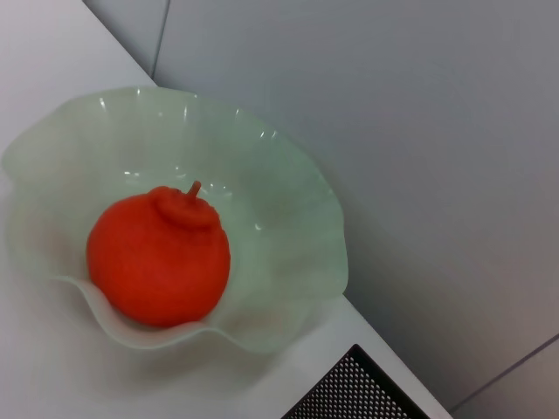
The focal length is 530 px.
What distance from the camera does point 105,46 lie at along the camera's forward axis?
504mm

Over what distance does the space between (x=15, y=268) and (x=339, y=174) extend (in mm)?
227

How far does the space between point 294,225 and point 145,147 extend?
0.125 metres

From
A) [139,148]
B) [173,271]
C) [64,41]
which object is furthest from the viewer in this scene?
[64,41]

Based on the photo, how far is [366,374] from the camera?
0.758ft

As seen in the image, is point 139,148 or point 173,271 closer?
point 173,271

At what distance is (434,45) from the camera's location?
1.012ft

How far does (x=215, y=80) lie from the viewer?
0.456 meters

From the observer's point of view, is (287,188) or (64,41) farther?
(64,41)

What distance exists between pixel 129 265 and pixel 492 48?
0.231 metres

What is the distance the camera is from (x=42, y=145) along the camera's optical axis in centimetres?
33.3

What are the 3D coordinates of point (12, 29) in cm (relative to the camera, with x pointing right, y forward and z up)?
(-24.1, 47.0, 16.0)

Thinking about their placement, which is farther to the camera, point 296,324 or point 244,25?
point 244,25

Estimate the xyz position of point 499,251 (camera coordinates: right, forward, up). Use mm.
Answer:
(136, 339, -26)

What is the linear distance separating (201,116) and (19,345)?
20.3 cm

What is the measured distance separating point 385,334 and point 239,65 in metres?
0.251

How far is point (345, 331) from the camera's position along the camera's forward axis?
38.5 cm

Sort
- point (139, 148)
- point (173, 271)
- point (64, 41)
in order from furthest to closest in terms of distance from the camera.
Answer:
point (64, 41) > point (139, 148) > point (173, 271)

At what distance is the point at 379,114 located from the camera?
35.3 cm

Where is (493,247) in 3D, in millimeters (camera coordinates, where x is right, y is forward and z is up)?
(133, 340, -23)

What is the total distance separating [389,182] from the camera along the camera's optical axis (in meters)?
0.371

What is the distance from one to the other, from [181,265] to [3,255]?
11.6 cm

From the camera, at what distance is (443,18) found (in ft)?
0.979
